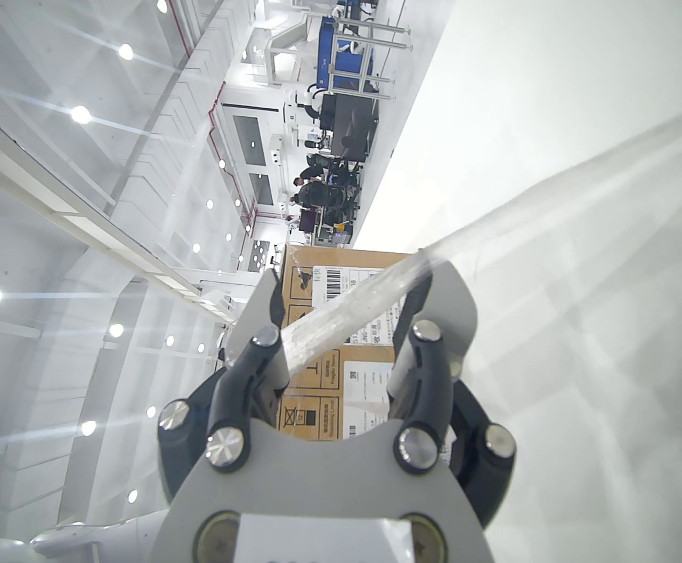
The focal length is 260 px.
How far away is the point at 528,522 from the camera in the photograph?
12.8 centimetres

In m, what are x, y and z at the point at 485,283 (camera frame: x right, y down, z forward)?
(0.116, 0.010, 0.189)

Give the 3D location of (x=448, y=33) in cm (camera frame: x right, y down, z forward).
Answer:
(12.4, -25.3, 25.2)

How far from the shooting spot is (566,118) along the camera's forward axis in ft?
0.405

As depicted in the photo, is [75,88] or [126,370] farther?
[126,370]

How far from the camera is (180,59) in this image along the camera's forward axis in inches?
169.53

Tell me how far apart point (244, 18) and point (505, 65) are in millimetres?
6886

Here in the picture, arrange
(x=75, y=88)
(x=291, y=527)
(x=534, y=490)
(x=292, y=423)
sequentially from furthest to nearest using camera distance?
(x=75, y=88) > (x=292, y=423) > (x=534, y=490) > (x=291, y=527)

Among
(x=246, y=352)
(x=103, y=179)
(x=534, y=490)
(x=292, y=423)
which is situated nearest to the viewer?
(x=246, y=352)

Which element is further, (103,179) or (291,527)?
(103,179)

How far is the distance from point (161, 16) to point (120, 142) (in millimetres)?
2252

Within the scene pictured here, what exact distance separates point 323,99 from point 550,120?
4.597 metres

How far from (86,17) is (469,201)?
5097 mm

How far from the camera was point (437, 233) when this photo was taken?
265 mm

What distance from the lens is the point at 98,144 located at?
3.310 m

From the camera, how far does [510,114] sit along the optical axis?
0.539ft

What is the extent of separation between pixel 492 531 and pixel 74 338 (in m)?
5.221

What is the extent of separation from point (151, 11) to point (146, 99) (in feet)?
4.371

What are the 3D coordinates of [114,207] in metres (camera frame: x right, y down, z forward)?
(-3.247, -0.941, 3.651)

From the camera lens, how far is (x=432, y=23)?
190.3 centimetres

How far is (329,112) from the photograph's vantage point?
4.001 metres

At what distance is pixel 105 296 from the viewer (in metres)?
4.003

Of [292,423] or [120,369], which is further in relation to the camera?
[120,369]
